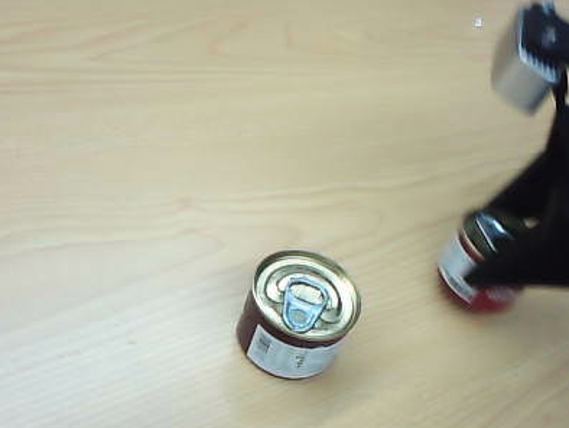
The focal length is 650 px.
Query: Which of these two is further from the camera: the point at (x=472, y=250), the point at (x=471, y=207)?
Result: point at (x=471, y=207)
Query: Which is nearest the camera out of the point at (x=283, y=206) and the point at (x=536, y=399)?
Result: point at (x=536, y=399)
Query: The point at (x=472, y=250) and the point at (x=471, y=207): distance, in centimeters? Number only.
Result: 12.5
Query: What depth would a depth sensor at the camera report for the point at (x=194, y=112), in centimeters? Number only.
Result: 46.3
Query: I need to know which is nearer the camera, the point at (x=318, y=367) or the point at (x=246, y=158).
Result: point at (x=318, y=367)
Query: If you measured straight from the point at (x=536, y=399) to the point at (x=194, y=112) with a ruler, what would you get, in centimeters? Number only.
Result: 28.9
